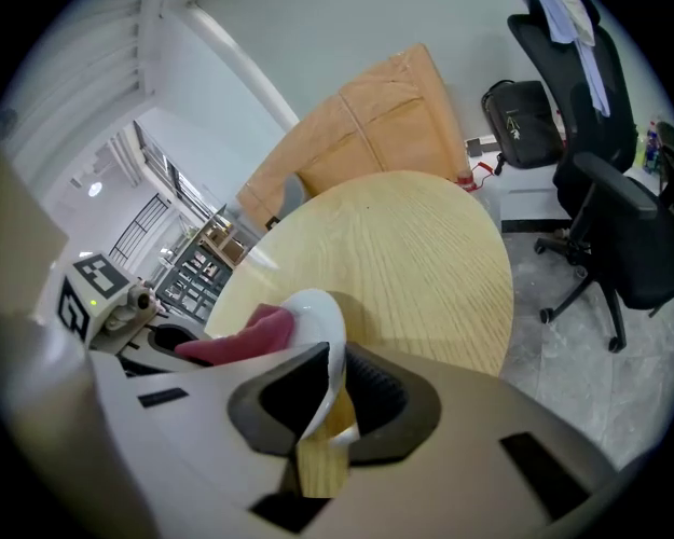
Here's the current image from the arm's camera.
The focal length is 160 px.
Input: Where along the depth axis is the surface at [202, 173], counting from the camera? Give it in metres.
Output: 1.632 m
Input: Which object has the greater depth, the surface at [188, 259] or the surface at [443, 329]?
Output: the surface at [188, 259]
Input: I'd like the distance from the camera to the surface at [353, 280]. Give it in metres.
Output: 0.191 m
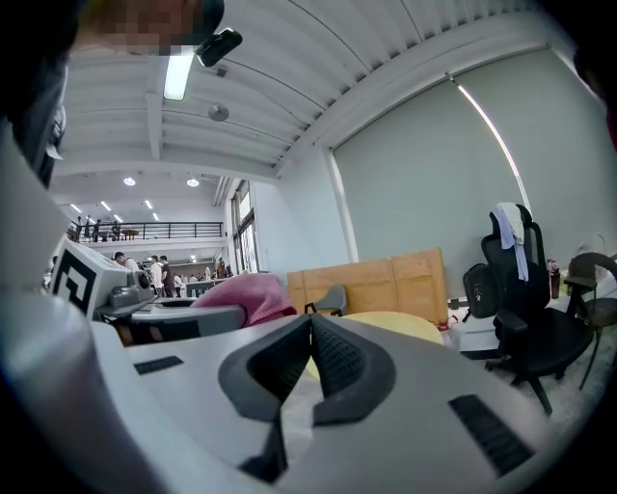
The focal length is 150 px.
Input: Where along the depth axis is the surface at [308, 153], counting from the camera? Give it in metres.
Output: 2.076 m
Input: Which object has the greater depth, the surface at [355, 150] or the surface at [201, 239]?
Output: the surface at [201, 239]
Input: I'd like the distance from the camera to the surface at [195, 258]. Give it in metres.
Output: 5.718 m
